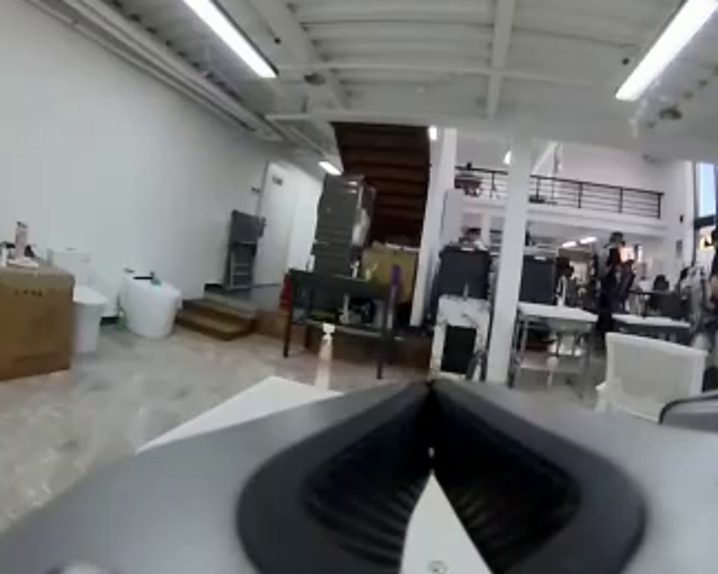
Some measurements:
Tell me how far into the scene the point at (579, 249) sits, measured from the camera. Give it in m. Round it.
4.7 m.
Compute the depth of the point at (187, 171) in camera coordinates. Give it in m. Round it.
3.6 m.
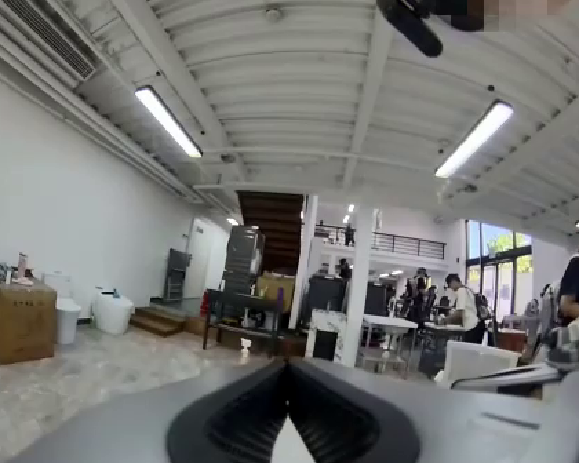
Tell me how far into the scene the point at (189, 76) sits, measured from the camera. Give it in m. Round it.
1.7 m.
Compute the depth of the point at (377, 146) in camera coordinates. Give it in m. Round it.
2.4 m.
